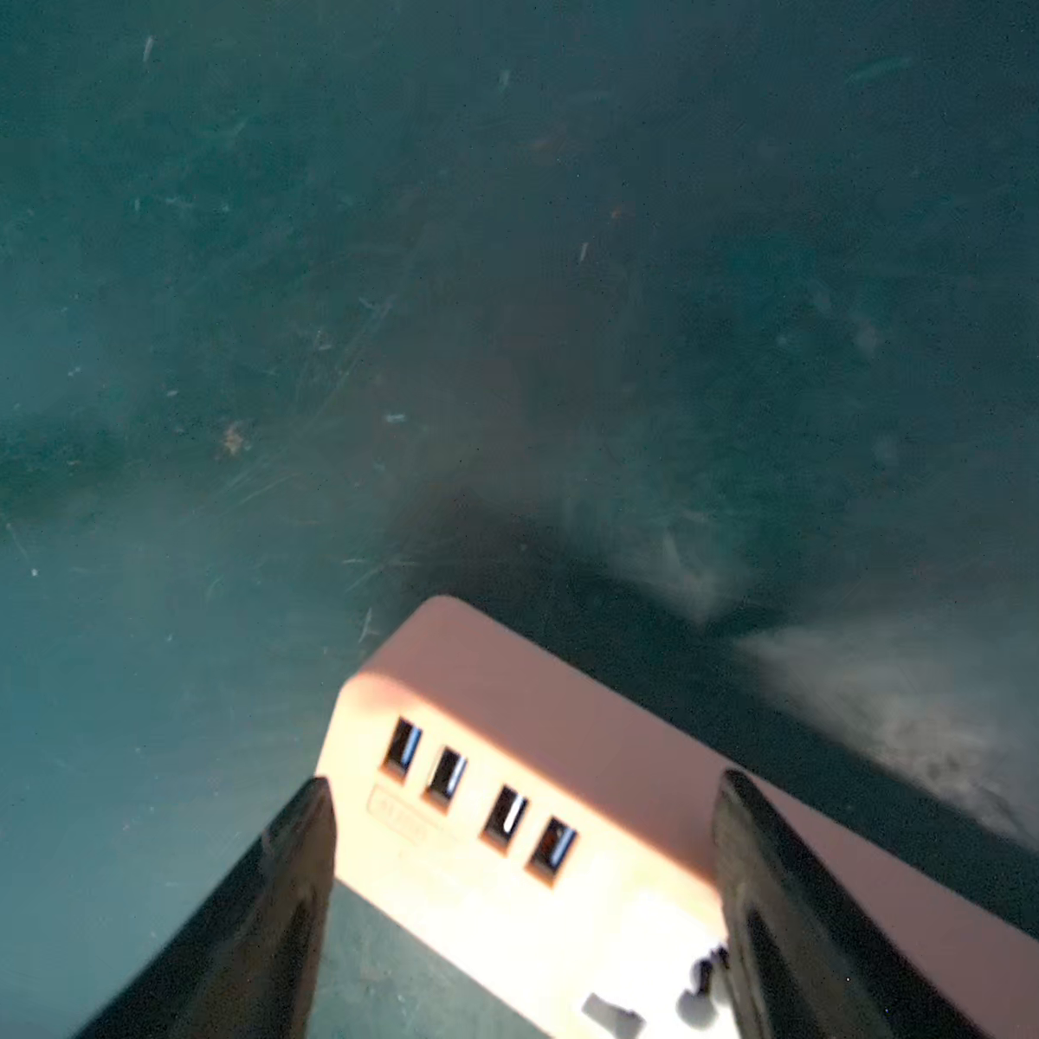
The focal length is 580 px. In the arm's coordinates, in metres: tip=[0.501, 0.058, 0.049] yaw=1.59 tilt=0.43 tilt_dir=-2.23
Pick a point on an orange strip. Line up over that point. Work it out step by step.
Orange strip: at (579, 719)
Where the gripper would land: (524, 799)
Gap right in the image ~ 0.007 m
Gap up in the image ~ 0.008 m
Image right, in the arm's axes = (cos(yaw), sin(yaw)) = (cos(1.59), sin(1.59)) = (-0.019, 1.000)
Image up, in the arm's axes = (-sin(yaw), cos(yaw)) = (-1.000, -0.019)
Move = gap right * image right + gap up * image up = 0.007 * (-0.019, 1.000) + 0.008 * (-1.000, -0.019) = (-0.008, 0.007) m
New position = tip + move = (0.501, 0.058) + (-0.008, 0.007) = (0.493, 0.065) m
Distance to move = sqrt((-0.008)**2 + 0.007**2) = 0.011 m
Lined up to begin with (within 0.02 m)? 0.011 < 0.02, so yes
